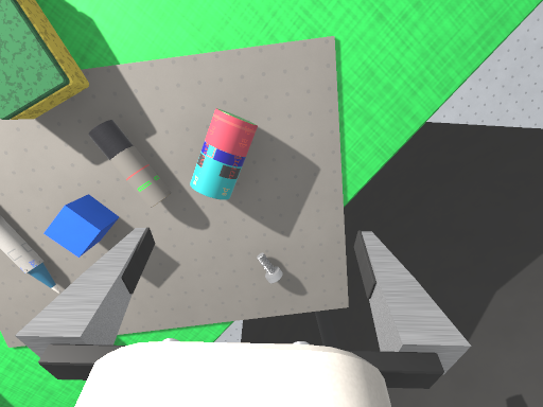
The bolt at (x=272, y=271) is it farther from camera than the cube at (x=81, y=225)? Write 1 for yes and 0 for no.
Answer:
1
The battery at (x=223, y=155) is it farther from camera than the spot at (x=529, y=328)? Write 1 for yes and 0 for no.
Answer:
0
The spot at (x=434, y=273) is it farther from camera than the spot at (x=32, y=10)? Write 1 for yes and 0 for no.
Answer:
1
The sponge at (x=33, y=63) is it farther from camera than the spot at (x=503, y=310)? Write 1 for yes and 0 for no.
Answer:
0
The spot at (x=459, y=389) is it farther from camera than the spot at (x=404, y=37)? Write 1 for yes and 0 for no.
Answer:
1
I'd like to know the distance between the sponge at (x=33, y=63) and the spot at (x=529, y=328). Tell me briefly.
Answer:
Approximately 60.5 cm.
Check: the spot at (x=414, y=403) nearer than 100 cm to camera? Write 1 for yes and 0 for no.
Answer:
1
